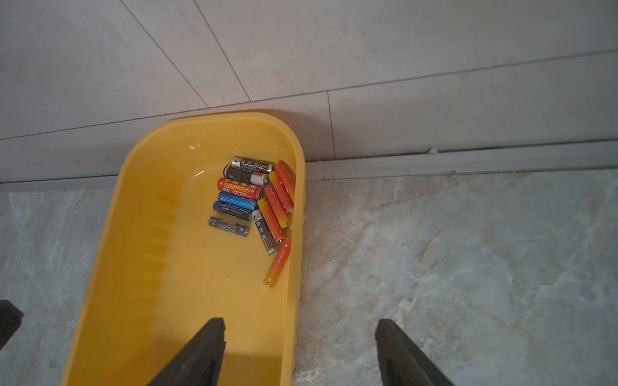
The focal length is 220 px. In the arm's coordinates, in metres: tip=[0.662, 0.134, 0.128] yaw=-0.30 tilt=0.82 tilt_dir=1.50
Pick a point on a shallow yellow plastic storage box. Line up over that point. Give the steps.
Shallow yellow plastic storage box: pixel (177, 272)
Where the gripper would land: (328, 305)
Error right in the picture ≈ -0.160 m
Error up in the picture ≈ 0.027 m
Picture right, in the arm's axes = (cos(yaw), sin(yaw)) = (cos(-0.30), sin(-0.30)) = (0.955, -0.296)
Picture up, in the arm's axes = (-sin(yaw), cos(yaw)) = (0.296, 0.955)
Move = error right × picture right + error up × picture up = -0.160 × (0.955, -0.296) + 0.027 × (0.296, 0.955) = (-0.145, 0.073) m
New position = tip + move = (0.662, 0.134) + (-0.145, 0.073) = (0.517, 0.207) m
Distance to move = √((-0.145)² + 0.073²) = 0.162 m
Already lined up (within 0.02 m)? 0.162 ≥ 0.02, so no
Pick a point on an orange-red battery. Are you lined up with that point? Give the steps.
Orange-red battery: pixel (243, 189)
Where the gripper would land: (328, 305)
Error right in the picture ≈ -0.082 m
Error up in the picture ≈ 0.102 m
Picture right, in the arm's axes = (cos(yaw), sin(yaw)) = (cos(-0.30), sin(-0.30)) = (0.955, -0.296)
Picture up, in the arm's axes = (-sin(yaw), cos(yaw)) = (0.296, 0.955)
Move = error right × picture right + error up × picture up = -0.082 × (0.955, -0.296) + 0.102 × (0.296, 0.955) = (-0.048, 0.122) m
New position = tip + move = (0.662, 0.134) + (-0.048, 0.122) = (0.614, 0.256) m
Distance to move = √((-0.048)² + 0.122²) = 0.131 m
Lined up (within 0.02 m)? 0.131 ≥ 0.02, so no
